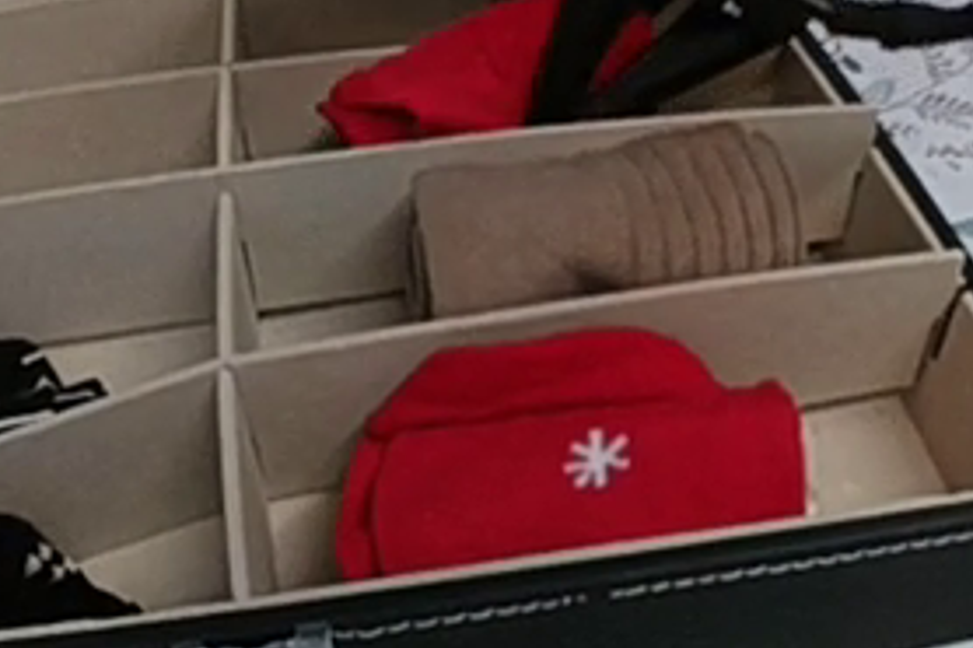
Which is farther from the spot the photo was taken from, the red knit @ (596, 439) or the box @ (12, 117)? box
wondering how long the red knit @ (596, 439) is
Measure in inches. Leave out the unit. 3.4
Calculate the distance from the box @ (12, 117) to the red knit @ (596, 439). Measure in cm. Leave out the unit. 19.6
